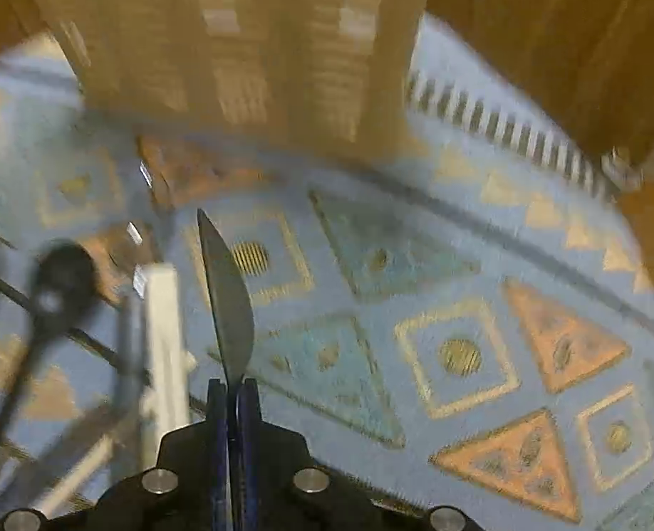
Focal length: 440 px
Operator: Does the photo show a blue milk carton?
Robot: no
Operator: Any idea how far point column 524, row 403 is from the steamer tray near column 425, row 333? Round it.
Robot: I'd need a view that shows the steamer tray, and this one doesn't.
Operator: How far off is the black spoon from whoever took this picture? Round it.
Robot: 16 cm
Operator: Any idea how far the blue patterned rug near column 448, row 354 is from point column 467, row 495? Round it.
Robot: 6 cm
